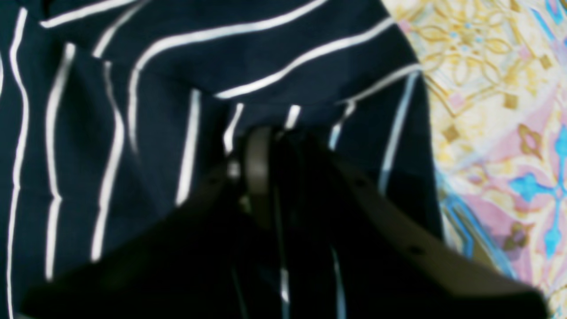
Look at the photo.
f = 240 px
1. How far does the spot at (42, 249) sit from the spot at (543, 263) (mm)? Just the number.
235
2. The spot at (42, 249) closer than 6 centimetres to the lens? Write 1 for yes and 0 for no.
0
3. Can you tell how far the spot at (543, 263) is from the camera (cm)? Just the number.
11.6
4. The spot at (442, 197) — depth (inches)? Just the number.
4.6
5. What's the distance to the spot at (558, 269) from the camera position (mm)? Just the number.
116
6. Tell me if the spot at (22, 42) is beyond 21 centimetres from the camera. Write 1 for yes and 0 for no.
0
